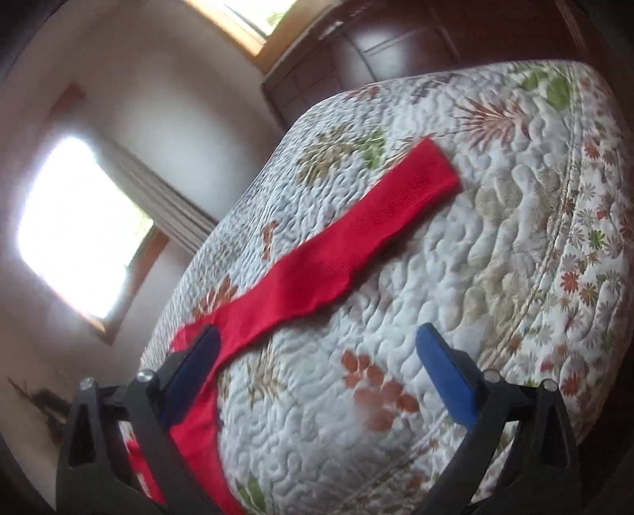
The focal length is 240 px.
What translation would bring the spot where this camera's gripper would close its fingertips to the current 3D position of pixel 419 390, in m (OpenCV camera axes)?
(0.068, 0.054, 0.011)

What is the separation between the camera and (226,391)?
26.5 centimetres

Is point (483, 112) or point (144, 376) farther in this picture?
point (483, 112)

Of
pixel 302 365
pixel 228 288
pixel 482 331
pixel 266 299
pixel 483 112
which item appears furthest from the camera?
pixel 228 288

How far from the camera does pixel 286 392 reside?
207mm

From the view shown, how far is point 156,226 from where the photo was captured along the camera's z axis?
177.5 centimetres

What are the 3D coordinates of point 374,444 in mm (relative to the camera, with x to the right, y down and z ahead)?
(43, 146, 147)

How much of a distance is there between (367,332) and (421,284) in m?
0.065

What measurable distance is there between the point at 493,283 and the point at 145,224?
2371 millimetres

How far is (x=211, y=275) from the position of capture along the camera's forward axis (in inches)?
19.36

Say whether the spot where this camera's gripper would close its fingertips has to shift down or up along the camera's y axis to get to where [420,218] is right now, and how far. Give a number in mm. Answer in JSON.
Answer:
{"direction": "up", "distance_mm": 70}

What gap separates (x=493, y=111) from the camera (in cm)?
14.1

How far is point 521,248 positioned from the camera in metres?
0.111

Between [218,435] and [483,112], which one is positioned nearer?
[483,112]

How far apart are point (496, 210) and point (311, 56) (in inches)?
44.65

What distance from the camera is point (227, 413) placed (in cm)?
24.0

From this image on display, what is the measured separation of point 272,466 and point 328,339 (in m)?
0.145

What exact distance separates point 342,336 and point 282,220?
0.230 m

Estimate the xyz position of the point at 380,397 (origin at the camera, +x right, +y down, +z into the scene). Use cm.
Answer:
(4.9, 11.0, 16.7)

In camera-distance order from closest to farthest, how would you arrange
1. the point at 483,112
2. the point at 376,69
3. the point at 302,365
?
the point at 483,112
the point at 302,365
the point at 376,69

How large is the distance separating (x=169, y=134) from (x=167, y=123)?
4.62 inches

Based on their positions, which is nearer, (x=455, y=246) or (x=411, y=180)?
(x=455, y=246)

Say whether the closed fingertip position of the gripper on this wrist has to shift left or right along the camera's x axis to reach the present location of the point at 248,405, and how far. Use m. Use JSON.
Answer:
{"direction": "left", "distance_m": 0.081}

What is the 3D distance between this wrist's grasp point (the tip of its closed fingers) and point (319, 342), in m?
0.121

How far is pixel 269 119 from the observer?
1813 millimetres

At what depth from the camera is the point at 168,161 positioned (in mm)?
1604

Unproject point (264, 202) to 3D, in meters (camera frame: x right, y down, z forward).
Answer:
(-0.111, -0.115, 0.469)
